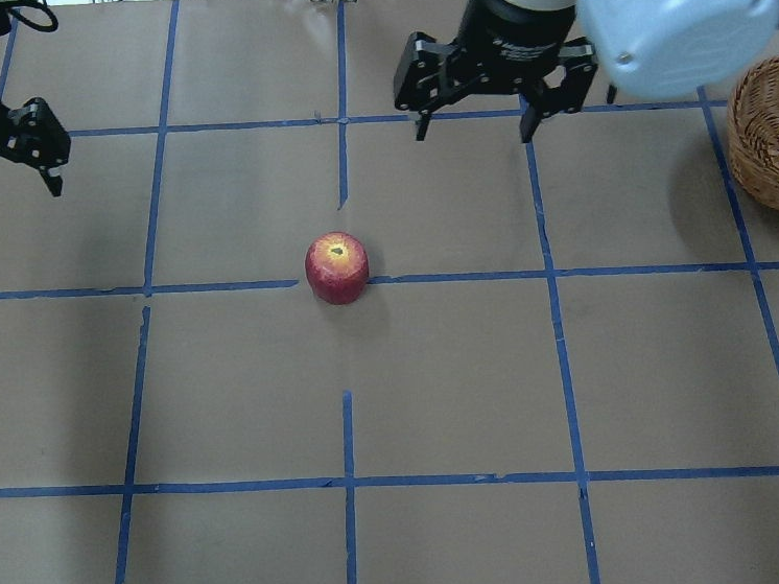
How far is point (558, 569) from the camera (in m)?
0.740
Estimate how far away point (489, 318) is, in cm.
85.6
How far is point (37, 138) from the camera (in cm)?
65.0
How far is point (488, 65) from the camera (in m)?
0.512
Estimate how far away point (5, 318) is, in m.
0.891
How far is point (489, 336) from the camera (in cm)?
84.3
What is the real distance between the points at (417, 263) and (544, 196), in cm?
18.6
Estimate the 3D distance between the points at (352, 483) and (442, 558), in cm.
11.9
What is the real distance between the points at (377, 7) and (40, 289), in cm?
61.1
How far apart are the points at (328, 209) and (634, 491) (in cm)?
47.6
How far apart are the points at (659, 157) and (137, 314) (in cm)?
68.6
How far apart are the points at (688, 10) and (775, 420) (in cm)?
64.6
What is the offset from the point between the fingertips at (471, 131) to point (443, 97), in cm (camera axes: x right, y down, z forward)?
-3.5, -1.1, -6.7
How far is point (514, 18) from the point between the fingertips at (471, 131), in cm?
16.2
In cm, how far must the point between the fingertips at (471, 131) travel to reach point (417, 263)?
27.3
